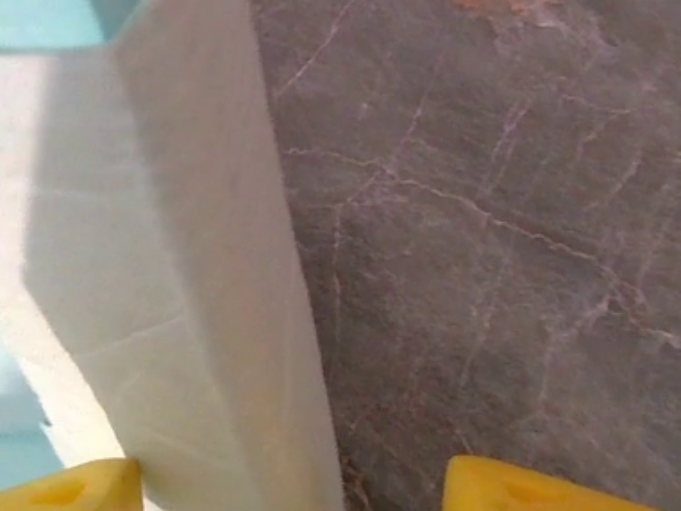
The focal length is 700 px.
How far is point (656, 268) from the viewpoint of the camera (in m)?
0.137

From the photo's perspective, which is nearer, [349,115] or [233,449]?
[233,449]

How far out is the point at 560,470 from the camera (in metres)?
0.132

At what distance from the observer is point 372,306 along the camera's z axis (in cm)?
14.3

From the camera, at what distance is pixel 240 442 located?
8.3 cm

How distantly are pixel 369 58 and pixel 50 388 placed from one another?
0.325 ft

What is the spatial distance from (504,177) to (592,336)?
3.5cm

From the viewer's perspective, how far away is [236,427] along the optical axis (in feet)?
0.266

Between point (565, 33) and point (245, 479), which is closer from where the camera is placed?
point (245, 479)

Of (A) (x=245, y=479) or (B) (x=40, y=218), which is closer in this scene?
(B) (x=40, y=218)

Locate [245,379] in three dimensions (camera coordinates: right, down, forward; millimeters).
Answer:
(-11, 14, 78)

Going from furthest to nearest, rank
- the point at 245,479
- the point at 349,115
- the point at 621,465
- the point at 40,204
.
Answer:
the point at 349,115
the point at 621,465
the point at 245,479
the point at 40,204

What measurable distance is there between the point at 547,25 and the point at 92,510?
12.8 cm

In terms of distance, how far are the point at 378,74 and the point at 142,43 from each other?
104 mm

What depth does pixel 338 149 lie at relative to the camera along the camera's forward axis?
151mm

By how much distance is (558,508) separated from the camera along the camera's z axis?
0.255 ft

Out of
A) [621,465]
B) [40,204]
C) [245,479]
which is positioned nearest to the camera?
[40,204]

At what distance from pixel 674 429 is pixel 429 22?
3.73 inches

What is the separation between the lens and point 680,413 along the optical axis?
0.131m

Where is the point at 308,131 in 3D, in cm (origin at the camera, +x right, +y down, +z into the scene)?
(-0.7, -2.7, 15.3)

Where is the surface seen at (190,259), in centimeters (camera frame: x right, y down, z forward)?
(-1.4, 0.0, 6.6)

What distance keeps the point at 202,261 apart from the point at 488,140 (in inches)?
3.70

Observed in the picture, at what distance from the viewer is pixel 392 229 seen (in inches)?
5.73
